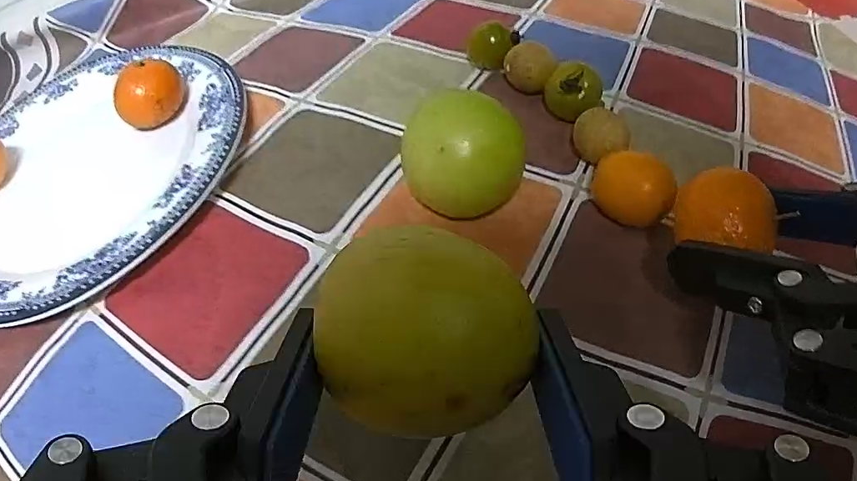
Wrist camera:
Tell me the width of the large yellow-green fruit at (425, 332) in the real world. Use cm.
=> ~5 cm
